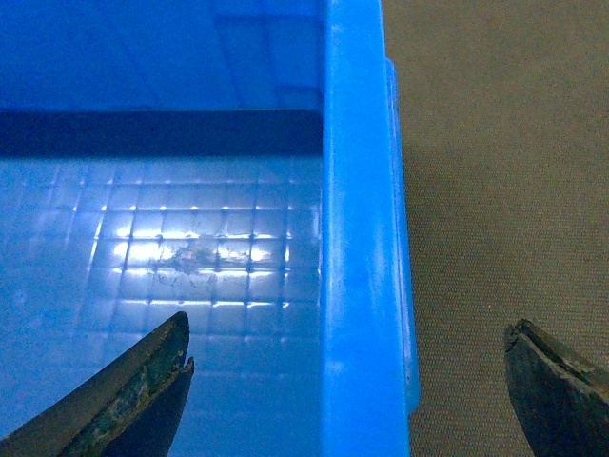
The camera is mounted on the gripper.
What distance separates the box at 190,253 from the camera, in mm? Roughly 252 mm from the viewpoint.
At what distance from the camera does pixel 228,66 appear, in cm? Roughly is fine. Pixel 228,66 sits about 25 cm away.
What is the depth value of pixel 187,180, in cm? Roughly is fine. 27 cm from the camera.
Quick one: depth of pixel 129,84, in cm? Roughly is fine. It's roughly 27 cm from the lens.
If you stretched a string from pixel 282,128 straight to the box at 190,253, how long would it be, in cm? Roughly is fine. Around 11 cm.
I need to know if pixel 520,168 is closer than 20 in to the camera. yes
